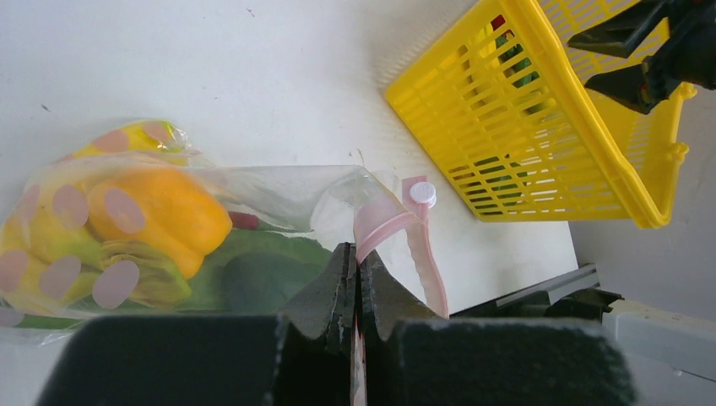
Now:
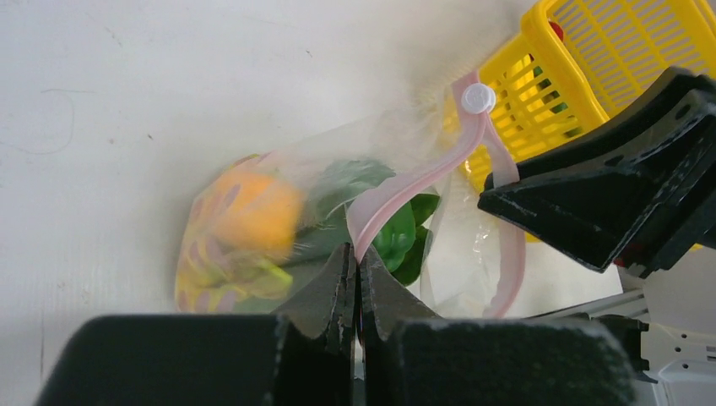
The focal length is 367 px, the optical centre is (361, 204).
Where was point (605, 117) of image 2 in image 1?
[580, 86]
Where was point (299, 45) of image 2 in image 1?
[238, 1]
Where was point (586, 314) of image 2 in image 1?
[546, 292]
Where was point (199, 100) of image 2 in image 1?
[113, 62]
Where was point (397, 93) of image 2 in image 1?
[353, 62]
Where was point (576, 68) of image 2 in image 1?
[551, 32]
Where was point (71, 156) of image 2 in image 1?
out of view
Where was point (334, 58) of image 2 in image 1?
[281, 19]
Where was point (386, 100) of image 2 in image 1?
[341, 69]
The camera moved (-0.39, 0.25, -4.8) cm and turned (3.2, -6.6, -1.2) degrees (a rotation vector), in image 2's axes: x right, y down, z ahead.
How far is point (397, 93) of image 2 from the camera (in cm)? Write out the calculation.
In image 1: (353, 62)
Lens distortion: small
Without the rotation = (353, 62) rotated by (-3.2, 6.6, 1.2) degrees = (398, 85)
Parallax in y = 85 − 93 = -8 px, too small to triangulate
Estimated depth ≈ 55.8 cm
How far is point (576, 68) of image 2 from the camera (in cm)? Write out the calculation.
In image 1: (551, 32)
Lens distortion: small
Without the rotation = (551, 32) rotated by (-3.2, 6.6, 1.2) degrees = (606, 50)
Parallax in x = 606 − 576 = 30 px
Pixels from centre = 606 − 361 = 245 px
Depth = (focal length × move right − pixels from centre × move ahead) / parallax = (367 × (-0.39) − 245 × (-4.8)) / 30 = (-143.13 − (-1176)) / 30 = 1032.87 / 30 = 34.4 cm
